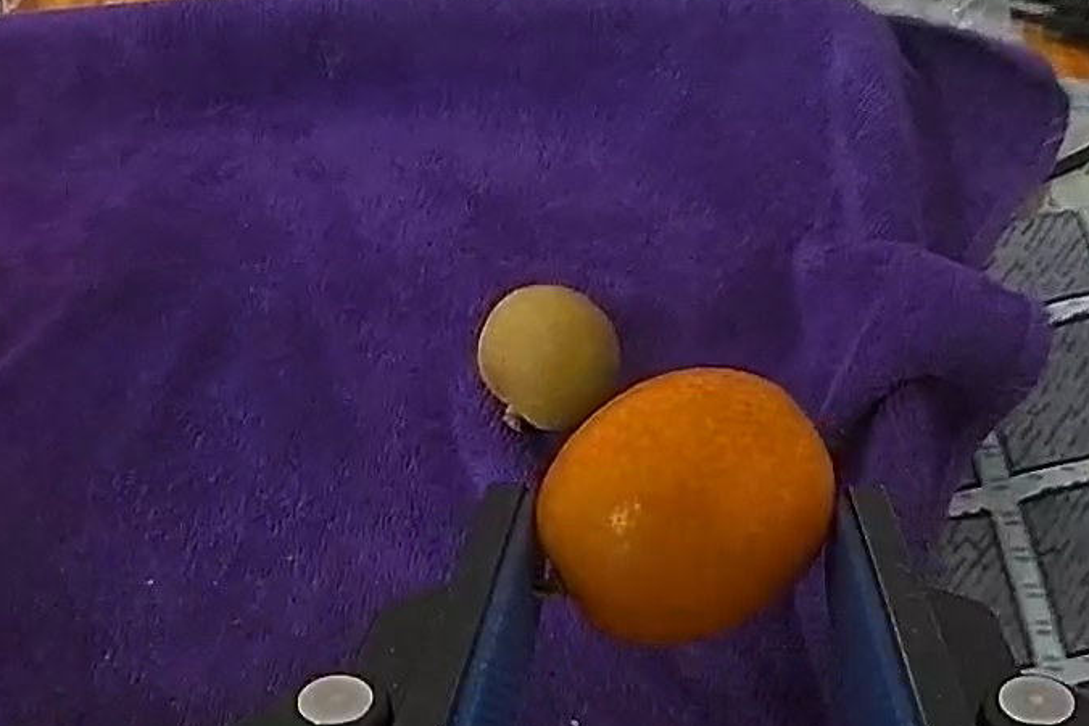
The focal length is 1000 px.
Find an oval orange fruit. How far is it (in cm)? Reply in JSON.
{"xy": [687, 504], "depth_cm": 10.3}
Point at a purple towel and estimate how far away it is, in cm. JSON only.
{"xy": [195, 425], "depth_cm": 19.4}
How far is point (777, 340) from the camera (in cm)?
20.4
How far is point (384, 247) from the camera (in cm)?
22.7
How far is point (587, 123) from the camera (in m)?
0.24
